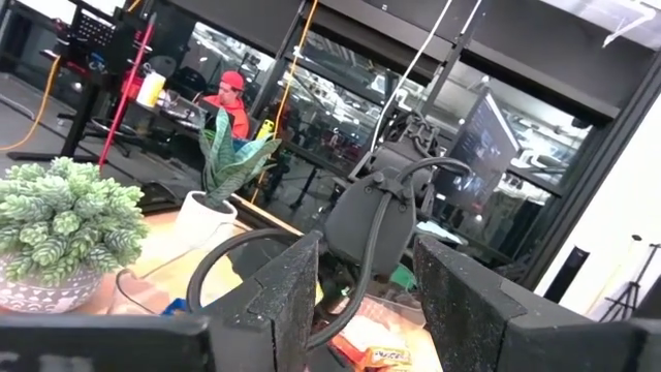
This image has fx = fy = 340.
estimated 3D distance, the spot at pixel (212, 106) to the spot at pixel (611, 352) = 270 centimetres.
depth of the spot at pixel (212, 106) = 249 centimetres.
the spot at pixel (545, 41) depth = 316 centimetres.
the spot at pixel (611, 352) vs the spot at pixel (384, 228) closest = The spot at pixel (611, 352).
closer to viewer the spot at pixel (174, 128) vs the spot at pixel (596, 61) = The spot at pixel (174, 128).
